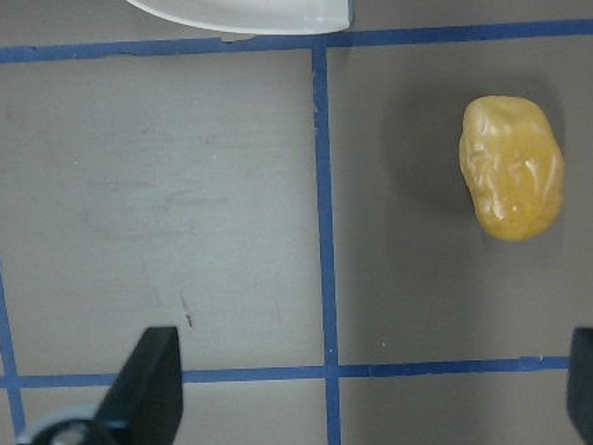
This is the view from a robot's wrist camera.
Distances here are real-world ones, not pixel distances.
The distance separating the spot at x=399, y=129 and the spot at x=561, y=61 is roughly 11.5 cm.
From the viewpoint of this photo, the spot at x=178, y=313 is 46.1 cm away.
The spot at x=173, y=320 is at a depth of 46.3 cm.
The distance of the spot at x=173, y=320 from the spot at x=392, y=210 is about 17.4 cm.
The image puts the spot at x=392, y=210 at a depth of 43.4 cm.
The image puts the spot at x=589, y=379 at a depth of 13.3 cm.
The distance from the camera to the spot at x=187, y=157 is 43.6 cm.
